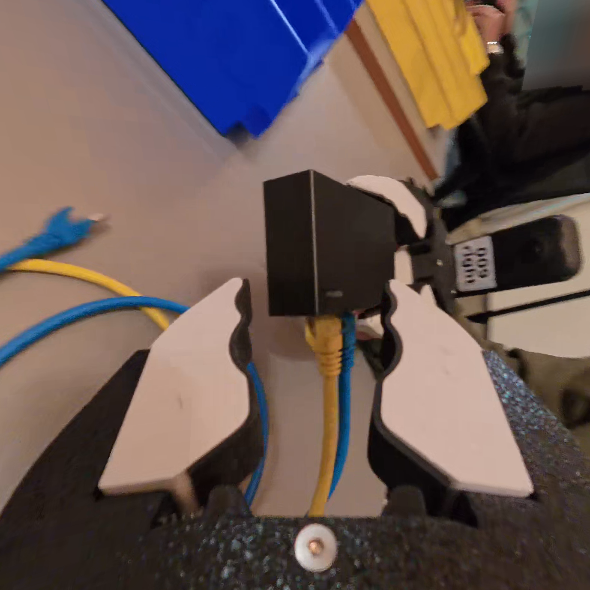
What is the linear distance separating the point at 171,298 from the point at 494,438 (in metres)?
0.202

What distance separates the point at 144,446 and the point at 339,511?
0.269 meters

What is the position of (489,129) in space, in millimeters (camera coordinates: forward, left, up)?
(875, -504, 419)

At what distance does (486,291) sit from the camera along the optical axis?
0.258m

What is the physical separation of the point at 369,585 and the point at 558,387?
1.545 ft

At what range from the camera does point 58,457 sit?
0.067 metres

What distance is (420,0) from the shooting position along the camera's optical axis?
530mm

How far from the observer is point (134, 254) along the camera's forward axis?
218mm

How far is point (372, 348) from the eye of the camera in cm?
35.2

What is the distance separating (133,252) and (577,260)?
283 millimetres

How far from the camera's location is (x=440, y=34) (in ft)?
1.790

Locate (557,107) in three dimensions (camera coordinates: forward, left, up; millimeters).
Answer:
(834, -653, 459)

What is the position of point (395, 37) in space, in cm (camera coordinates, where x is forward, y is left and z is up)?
(57.7, -16.7, 41.8)

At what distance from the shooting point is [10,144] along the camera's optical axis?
18.9 cm

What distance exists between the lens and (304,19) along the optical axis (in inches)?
14.64

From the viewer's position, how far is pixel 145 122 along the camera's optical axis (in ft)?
0.812

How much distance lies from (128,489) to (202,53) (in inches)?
10.58
